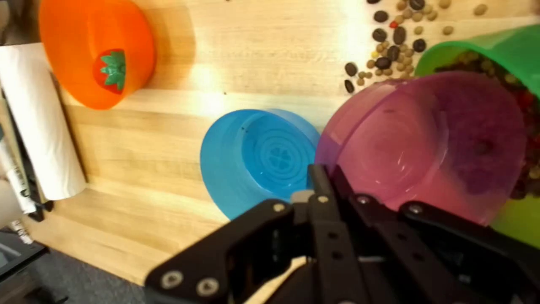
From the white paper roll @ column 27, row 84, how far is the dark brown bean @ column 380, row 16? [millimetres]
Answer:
405 millimetres
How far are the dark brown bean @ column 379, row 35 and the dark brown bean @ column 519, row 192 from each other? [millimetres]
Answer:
146 millimetres
